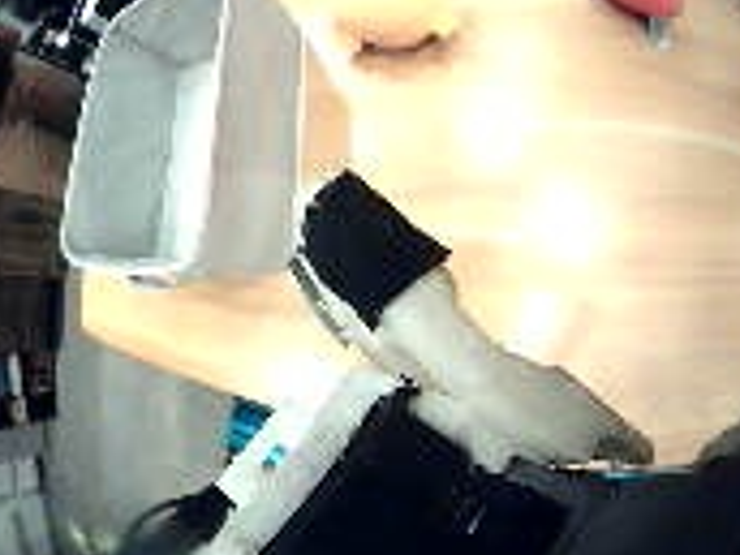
Query: is there a grey rectangular container here
Result: yes
Query: How far off is the point at column 191, row 221 from whoever took this picture? Measure in inches. Digits only.
Result: 15.4
